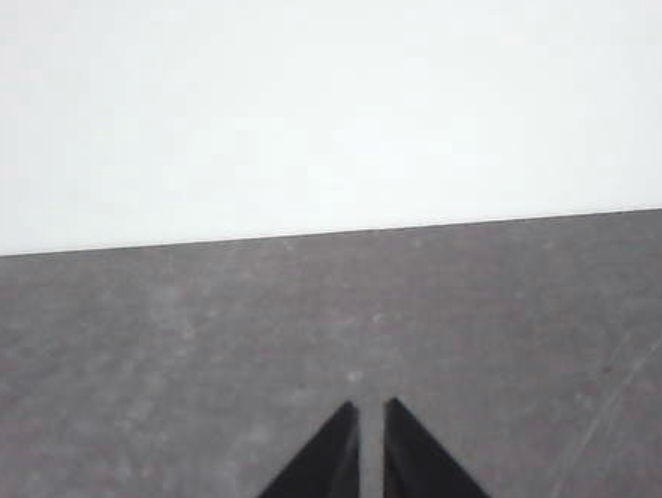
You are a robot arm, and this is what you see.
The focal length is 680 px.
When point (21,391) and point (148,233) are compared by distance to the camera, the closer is point (21,391).
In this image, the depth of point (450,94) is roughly 70 centimeters.
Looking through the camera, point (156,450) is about 47 centimeters away.
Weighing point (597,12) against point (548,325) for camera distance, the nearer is point (548,325).
